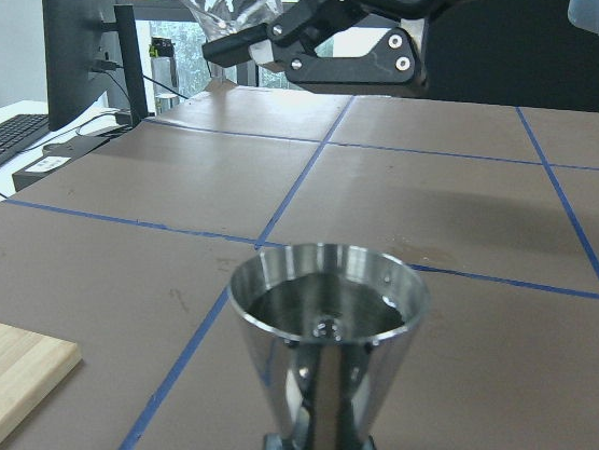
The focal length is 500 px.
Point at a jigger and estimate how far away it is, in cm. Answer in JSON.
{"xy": [331, 314], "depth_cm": 17.7}
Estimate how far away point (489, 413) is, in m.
0.396
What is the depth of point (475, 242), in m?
0.636
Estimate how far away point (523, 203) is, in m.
0.740
